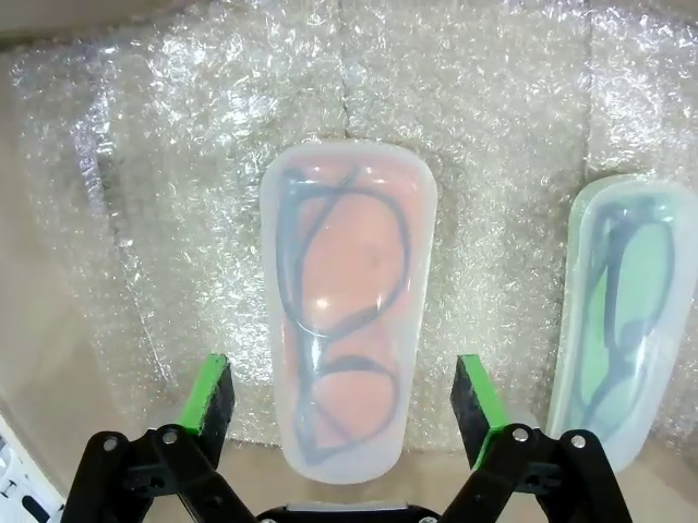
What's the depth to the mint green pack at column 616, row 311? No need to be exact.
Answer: 6 in
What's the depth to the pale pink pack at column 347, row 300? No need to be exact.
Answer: 7 in
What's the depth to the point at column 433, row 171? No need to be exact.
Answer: 6 in
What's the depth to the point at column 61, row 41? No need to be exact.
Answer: 4 in
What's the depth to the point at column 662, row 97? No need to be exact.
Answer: 5 in
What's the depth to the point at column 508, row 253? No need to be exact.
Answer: 6 in
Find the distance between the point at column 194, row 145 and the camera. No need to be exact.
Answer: 6 in
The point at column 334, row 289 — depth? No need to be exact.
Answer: 7 in
